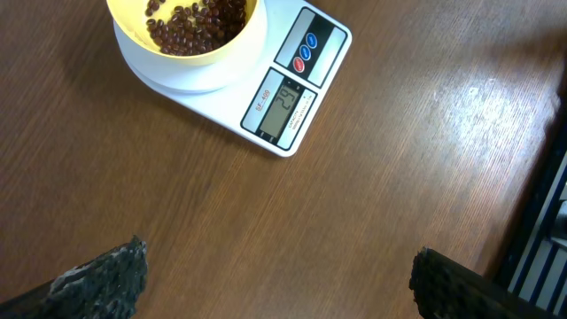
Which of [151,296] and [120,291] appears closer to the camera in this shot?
[120,291]

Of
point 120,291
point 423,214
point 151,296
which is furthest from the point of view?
point 423,214

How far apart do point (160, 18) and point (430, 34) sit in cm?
28.8

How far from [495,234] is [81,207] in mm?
445

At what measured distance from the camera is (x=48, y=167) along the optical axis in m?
0.288

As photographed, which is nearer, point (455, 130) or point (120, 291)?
point (120, 291)

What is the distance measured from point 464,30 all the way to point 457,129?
0.385 ft

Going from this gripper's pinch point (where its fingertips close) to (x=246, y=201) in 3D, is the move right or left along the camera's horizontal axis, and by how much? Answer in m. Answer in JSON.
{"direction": "left", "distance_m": 0.038}

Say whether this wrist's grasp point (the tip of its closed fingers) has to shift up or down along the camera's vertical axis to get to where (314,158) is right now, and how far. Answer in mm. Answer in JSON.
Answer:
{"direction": "up", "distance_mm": 36}

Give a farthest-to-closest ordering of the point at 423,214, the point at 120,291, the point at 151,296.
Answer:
the point at 423,214 → the point at 151,296 → the point at 120,291

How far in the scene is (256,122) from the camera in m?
0.285

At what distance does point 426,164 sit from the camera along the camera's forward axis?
0.318 m

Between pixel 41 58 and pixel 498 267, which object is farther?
pixel 498 267

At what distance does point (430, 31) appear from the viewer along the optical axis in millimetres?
327

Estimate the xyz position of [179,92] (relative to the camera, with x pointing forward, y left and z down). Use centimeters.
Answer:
(27.4, 10.0, -6.5)

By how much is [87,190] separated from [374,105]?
314 mm

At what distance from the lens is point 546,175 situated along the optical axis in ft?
1.050

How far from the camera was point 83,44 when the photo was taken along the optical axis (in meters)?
0.298

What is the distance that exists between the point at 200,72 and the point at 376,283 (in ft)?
0.914

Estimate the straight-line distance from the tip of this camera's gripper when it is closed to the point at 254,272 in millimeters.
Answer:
220

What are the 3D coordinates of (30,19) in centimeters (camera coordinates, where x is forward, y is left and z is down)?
(29.5, 26.3, -14.6)

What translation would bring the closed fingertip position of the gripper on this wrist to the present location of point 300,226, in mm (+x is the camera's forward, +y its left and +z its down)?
(208, -18, 36)

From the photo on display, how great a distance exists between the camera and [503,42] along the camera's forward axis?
1.094ft

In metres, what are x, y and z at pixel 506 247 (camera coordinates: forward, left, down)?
(0.320, -0.250, 0.098)

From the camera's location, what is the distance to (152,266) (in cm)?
29.0

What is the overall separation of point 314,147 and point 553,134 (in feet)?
0.928

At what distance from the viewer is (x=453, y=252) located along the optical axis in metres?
0.315
